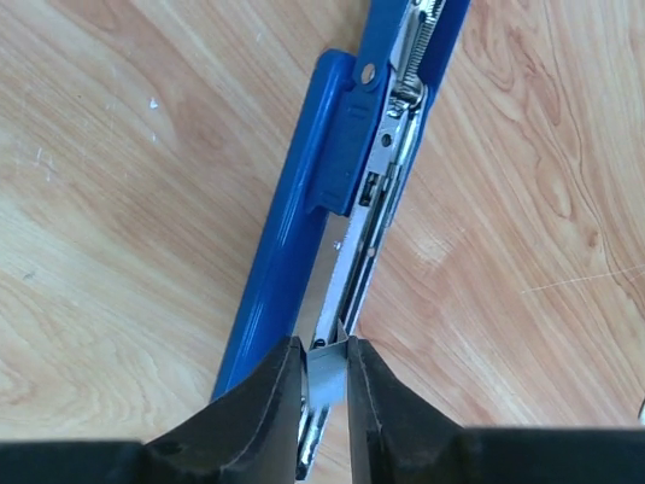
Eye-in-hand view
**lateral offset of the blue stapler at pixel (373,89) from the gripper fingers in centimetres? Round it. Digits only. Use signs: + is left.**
-2

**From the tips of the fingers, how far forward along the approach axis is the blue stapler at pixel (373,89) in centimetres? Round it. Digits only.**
6

